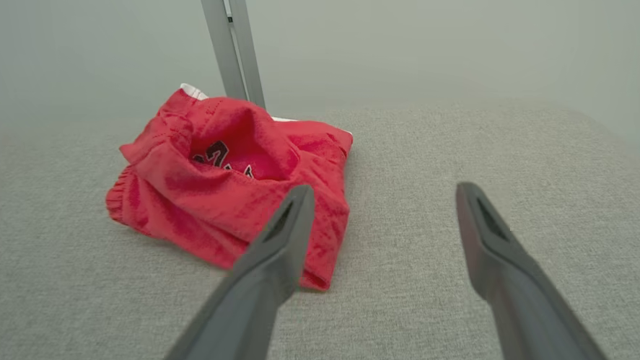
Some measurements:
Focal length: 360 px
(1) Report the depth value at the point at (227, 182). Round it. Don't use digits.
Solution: Nine inches.
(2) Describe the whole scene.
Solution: A bunched-up red piece of fabric with some dark and white markings lies on a grey textured surface, left of centre. Two dark gripper fingers reach in from the bottom of the view. Behind is a plain pale grey-green background with a slanted grey metal post.
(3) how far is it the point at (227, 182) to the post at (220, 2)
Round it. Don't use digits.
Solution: Twenty-three inches.
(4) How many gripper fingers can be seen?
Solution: Two fingers.
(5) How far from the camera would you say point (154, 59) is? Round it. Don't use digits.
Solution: Twenty-nine inches.
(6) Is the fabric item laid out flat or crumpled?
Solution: It is crumpled, with loose folds bunched up on the surface.
